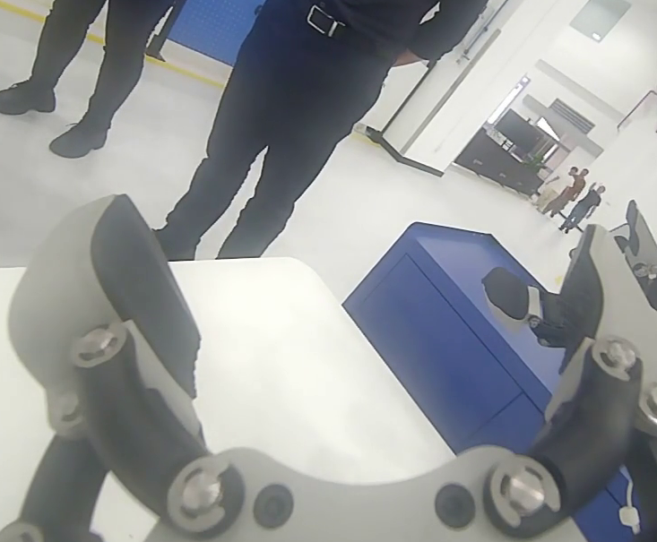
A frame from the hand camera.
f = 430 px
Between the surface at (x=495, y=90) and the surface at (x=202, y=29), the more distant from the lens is the surface at (x=495, y=90).
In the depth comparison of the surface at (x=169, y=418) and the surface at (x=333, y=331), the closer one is the surface at (x=169, y=418).
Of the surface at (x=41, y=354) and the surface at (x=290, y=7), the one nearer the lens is the surface at (x=41, y=354).
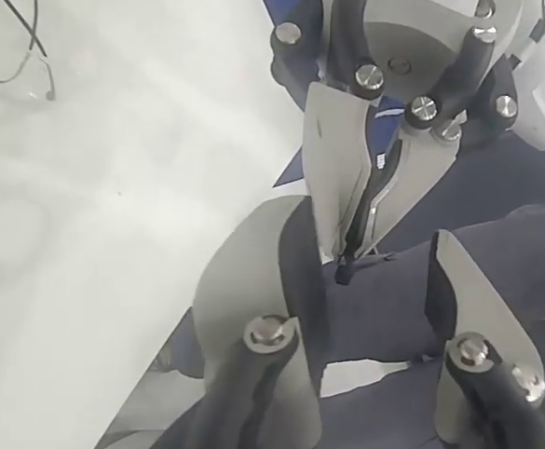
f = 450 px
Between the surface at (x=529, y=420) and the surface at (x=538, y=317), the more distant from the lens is the surface at (x=538, y=317).
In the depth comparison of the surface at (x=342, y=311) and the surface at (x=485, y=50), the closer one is the surface at (x=485, y=50).
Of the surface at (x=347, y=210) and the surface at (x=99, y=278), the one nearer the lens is the surface at (x=347, y=210).
